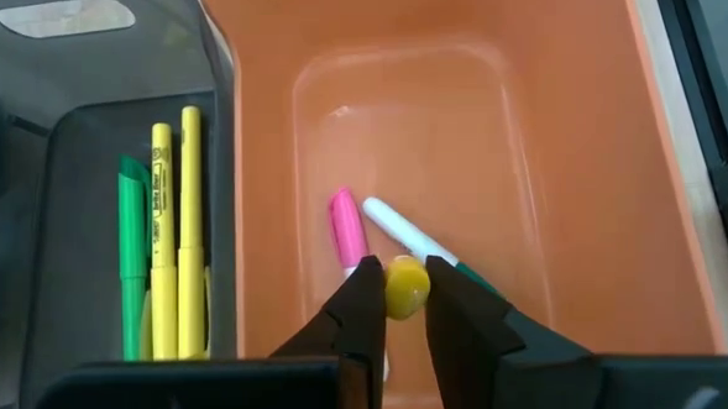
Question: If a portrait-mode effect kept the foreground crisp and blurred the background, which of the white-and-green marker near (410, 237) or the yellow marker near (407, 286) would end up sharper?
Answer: The yellow marker

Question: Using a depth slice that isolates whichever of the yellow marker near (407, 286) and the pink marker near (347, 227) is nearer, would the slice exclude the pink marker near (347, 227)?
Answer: Yes

